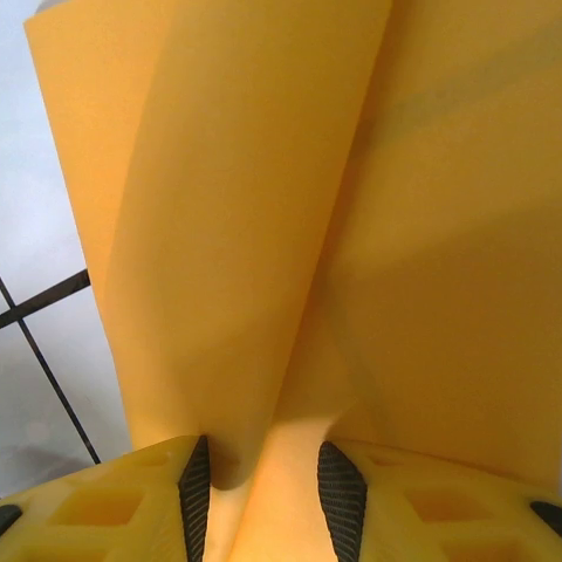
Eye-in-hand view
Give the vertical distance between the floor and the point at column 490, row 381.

Roughly 0.0 cm

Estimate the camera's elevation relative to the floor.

Roughly 6.5 cm

